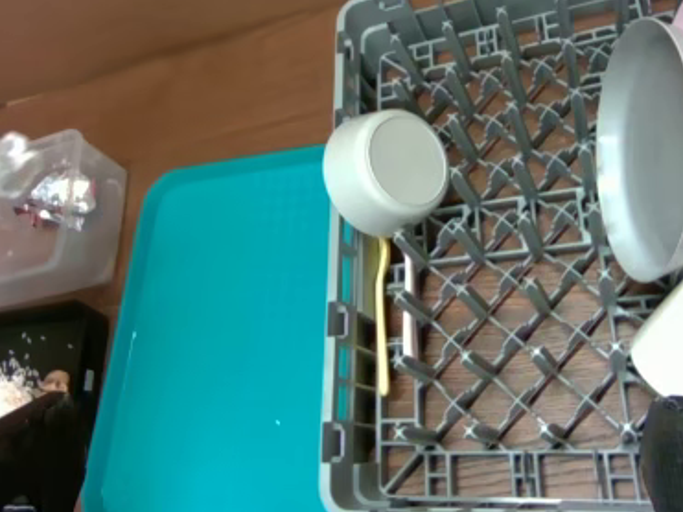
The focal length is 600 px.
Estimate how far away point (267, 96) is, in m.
0.77
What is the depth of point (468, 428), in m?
0.50
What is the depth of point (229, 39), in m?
0.84
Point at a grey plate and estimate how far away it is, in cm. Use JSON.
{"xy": [656, 109], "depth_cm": 43.8}
